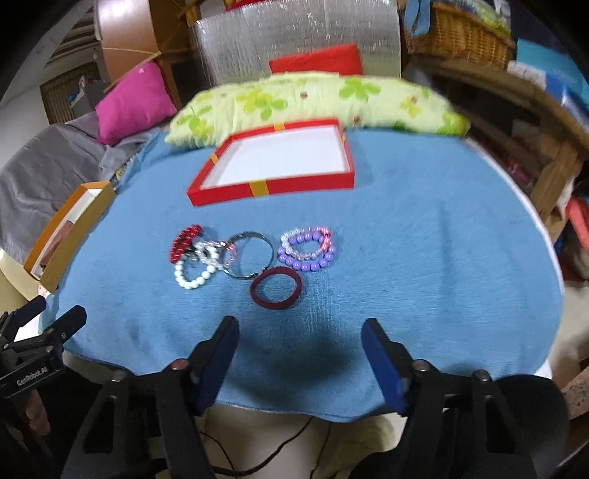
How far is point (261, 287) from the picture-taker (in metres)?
0.233

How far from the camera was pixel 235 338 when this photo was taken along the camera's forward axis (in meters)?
0.106

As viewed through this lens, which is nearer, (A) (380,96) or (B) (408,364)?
(B) (408,364)

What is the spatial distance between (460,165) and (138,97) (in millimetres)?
1126

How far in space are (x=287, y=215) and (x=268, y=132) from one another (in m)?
0.321

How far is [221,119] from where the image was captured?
0.486 meters

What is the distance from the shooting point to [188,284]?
0.810ft

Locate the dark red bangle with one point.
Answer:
[276, 289]

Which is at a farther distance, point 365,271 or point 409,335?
point 365,271

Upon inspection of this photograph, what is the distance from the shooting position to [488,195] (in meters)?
0.280

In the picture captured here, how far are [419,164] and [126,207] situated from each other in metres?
0.646

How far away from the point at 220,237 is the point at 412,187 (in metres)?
0.292

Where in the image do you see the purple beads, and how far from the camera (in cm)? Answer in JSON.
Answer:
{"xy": [307, 251], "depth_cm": 25.1}

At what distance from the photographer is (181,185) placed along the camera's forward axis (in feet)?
1.371

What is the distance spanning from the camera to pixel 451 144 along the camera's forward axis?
41.3 centimetres

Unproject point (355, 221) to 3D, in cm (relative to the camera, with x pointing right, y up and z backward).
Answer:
(7.0, 4.6, -27.0)

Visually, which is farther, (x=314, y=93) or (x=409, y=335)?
(x=314, y=93)

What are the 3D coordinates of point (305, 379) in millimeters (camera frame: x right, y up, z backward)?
(6, -102, -174)

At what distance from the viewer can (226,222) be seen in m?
0.307

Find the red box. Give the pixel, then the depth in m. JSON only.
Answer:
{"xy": [272, 188], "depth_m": 0.318}
